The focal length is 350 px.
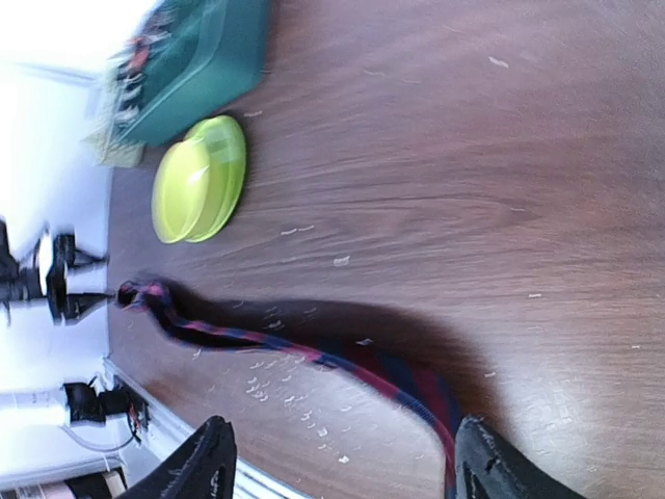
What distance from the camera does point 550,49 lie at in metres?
0.19

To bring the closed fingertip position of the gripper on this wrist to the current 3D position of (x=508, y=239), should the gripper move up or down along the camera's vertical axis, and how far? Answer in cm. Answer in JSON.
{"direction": "up", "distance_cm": 6.0}

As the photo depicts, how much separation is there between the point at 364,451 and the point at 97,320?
0.79m

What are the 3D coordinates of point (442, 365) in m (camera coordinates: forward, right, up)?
(0.233, 0.074, -0.083)

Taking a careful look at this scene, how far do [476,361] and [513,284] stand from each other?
5.8 cm

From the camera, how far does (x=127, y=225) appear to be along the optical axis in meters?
0.62

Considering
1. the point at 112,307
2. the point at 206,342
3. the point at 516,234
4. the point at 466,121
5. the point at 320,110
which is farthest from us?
the point at 112,307

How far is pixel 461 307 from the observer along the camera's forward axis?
227 millimetres

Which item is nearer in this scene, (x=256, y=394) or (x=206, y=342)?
(x=256, y=394)

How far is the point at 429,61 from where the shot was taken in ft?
0.81

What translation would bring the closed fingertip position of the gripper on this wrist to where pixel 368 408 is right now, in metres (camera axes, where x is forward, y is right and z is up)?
(0.176, 0.023, -0.077)

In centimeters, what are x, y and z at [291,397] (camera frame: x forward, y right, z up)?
(32.1, -4.5, -14.6)

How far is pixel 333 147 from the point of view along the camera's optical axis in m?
0.30

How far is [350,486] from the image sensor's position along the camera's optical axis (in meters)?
0.27

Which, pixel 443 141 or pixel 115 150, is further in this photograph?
pixel 115 150

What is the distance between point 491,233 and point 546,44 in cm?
14.4

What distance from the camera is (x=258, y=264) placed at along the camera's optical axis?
0.36m

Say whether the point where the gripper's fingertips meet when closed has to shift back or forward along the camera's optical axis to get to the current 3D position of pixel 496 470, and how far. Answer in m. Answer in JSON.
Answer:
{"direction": "back", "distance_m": 0.032}

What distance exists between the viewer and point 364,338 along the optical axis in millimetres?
275

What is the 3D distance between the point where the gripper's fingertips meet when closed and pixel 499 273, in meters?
0.16

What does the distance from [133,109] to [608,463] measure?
682 millimetres

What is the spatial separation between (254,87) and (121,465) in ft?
3.23

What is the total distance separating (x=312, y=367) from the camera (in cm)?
30.6

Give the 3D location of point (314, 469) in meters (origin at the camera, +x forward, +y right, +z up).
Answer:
(0.300, -0.023, -0.218)

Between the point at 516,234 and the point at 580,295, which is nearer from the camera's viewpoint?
the point at 580,295

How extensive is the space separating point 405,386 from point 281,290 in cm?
16.4

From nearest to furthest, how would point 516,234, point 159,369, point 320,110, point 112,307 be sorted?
point 516,234 < point 320,110 < point 159,369 < point 112,307
